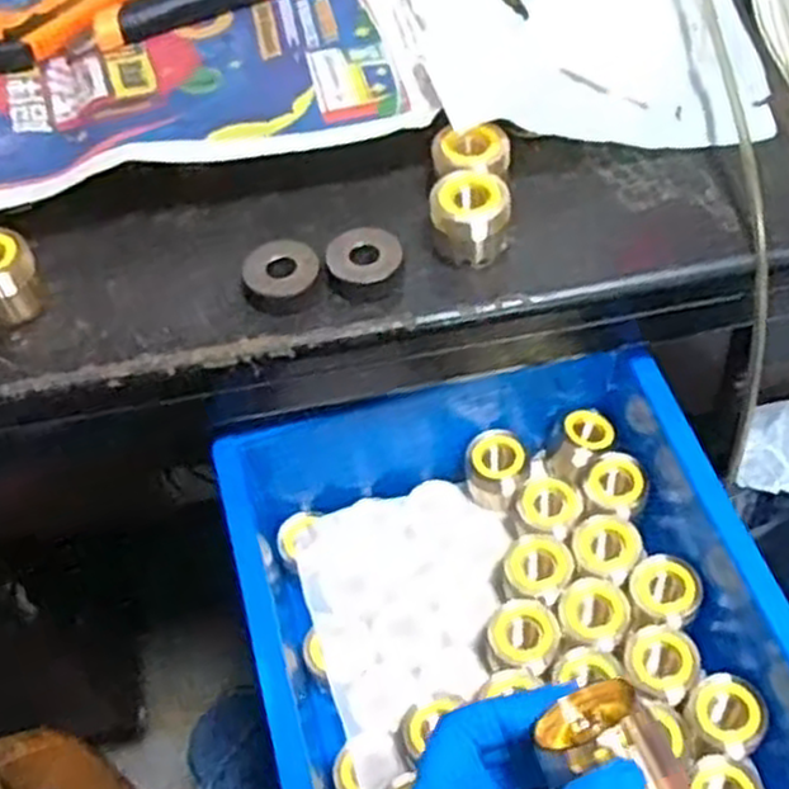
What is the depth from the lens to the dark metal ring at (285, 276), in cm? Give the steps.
Opposite edges: (240, 276), (321, 276)
Actual size across the line of sight ≈ 4.3 cm
Size in the image = 321 − 240 = 81 px
Focal length ≈ 940 px
Distance from the camera = focal length × actual size ÷ size in the image = 940 × 4.3 ÷ 81 = 49.9 cm
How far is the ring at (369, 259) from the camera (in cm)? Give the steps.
Opposite edges: (324, 262), (404, 262)
Actual size across the line of sight ≈ 4.3 cm
Size in the image = 404 − 324 = 80 px
Distance from the camera = focal length × actual size ÷ size in the image = 940 × 4.3 ÷ 80 = 50.5 cm
